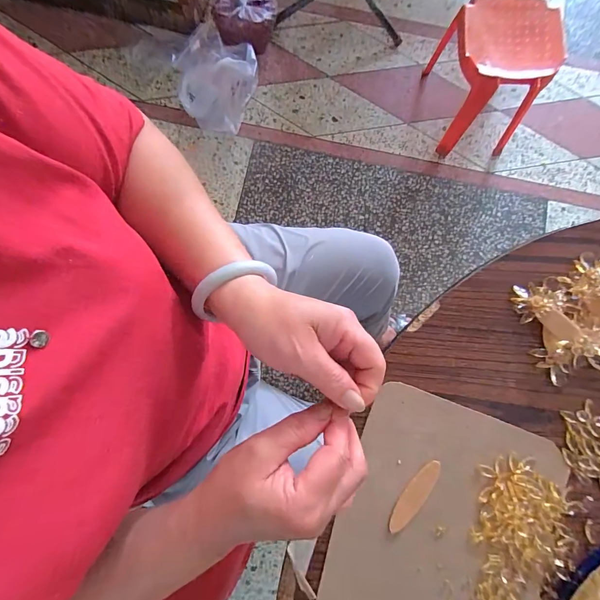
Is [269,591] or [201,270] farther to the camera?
[269,591]

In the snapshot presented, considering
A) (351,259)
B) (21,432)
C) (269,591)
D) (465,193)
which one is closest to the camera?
(21,432)

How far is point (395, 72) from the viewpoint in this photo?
46.60 inches

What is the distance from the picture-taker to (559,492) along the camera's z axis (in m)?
0.303

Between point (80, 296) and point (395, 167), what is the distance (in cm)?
114.1

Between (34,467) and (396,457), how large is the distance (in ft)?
0.884

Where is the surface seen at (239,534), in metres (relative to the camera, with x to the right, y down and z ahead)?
(-0.038, 0.148, 0.215)

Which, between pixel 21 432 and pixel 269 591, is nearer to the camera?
pixel 21 432

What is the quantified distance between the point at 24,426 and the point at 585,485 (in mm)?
431

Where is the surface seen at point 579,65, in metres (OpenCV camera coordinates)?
(0.991, -0.832, 1.158)

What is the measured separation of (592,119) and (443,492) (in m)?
1.392

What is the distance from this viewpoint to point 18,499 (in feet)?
0.549

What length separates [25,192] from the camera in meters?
0.163

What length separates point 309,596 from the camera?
0.949 ft

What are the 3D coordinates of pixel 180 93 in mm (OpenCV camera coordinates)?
(-383, -665, 1069)

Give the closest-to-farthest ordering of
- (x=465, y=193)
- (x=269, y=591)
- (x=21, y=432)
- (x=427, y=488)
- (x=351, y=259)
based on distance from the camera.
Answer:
(x=21, y=432) < (x=427, y=488) < (x=351, y=259) < (x=269, y=591) < (x=465, y=193)

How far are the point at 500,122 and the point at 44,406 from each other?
1.388 metres

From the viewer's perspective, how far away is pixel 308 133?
1.165 metres

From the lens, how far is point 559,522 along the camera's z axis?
298 mm

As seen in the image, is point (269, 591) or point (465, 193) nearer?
point (269, 591)

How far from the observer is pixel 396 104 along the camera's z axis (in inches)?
46.97

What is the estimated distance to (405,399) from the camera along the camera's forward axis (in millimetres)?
317

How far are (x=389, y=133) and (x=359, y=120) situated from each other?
0.378ft
